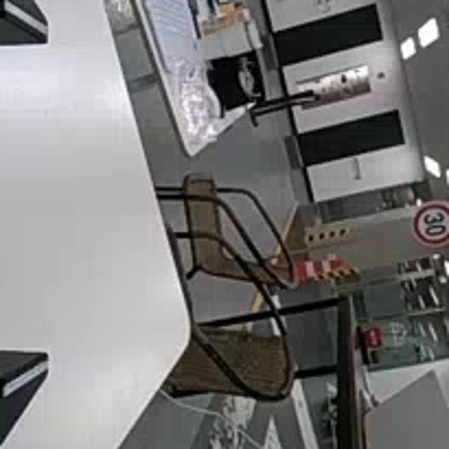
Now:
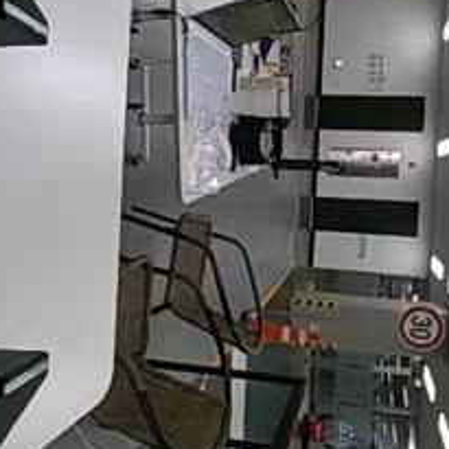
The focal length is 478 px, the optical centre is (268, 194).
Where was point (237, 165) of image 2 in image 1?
[225, 111]
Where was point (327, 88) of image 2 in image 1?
[277, 24]
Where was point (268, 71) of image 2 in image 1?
[224, 10]
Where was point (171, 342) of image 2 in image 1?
[212, 301]
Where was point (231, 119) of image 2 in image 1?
[206, 66]
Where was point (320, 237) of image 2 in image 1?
[313, 172]
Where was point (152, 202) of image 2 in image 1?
hidden
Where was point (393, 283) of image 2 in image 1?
[394, 194]
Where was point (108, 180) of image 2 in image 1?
[127, 135]
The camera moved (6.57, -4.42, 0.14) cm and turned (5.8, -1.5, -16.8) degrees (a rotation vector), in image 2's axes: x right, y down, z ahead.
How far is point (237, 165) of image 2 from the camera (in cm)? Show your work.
In image 1: (225, 111)
Lens distortion: small
Corrected for the turn = (225, 111) rotated by (-5.8, 1.5, 16.8) degrees = (256, 153)
Disparity in x = 256 - 237 = 19 px
Pixels from centre = 256 - 268 = -12 px
Depth = (focal length · move right - pixels from centre · move ahead) / disparity = (478 · 6.57 - (-12) · 0.14) / 19 = (3140.46 - (-1.68)) / 19 = 3142.14 / 19 = 165.4 cm
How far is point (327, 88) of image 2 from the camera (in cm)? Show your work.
In image 1: (277, 24)
Lens distortion: small
Corrected for the turn = (277, 24) rotated by (-5.8, 1.5, 16.8) degrees = (329, 87)
Disparity in x = 329 - 327 = 2 px, too small to triangulate
Estimated depth ≈ 1035.0 cm
